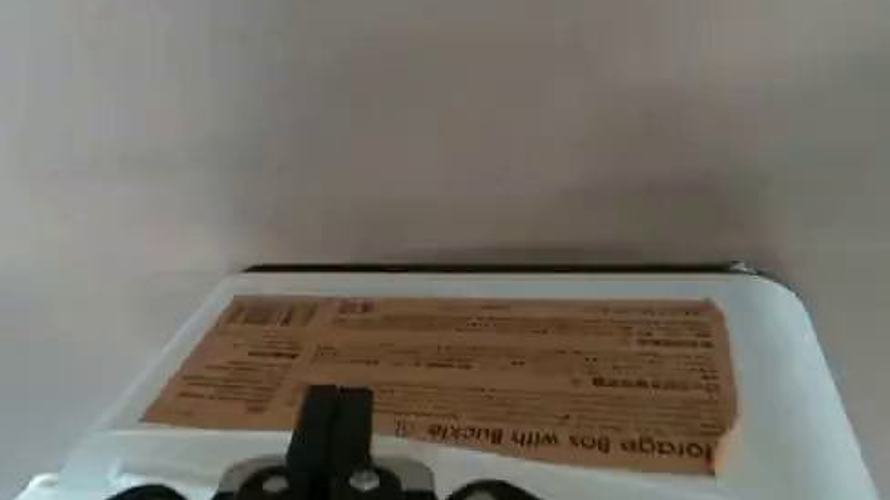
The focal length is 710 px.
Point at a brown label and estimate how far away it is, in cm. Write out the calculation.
Pixel: (600, 384)
Opposite edges: (173, 377), (734, 388)
Size in the image = sqrt((734 - 173)**2 + (388 - 377)**2) = 561 px
True size ~ 15.1 cm
Depth = focal length * true size / size in the image = 710 * 15.1 / 561 = 19.1 cm
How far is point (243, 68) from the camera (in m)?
0.23
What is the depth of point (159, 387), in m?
0.20
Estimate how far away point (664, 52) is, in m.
0.18
